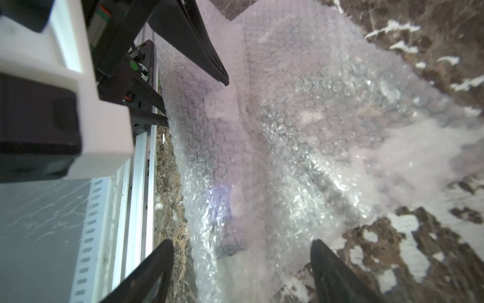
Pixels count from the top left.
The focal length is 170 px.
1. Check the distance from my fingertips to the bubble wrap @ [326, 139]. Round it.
12 centimetres
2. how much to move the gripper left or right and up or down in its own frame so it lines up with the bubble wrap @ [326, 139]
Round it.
right 8 centimetres, then up 3 centimetres
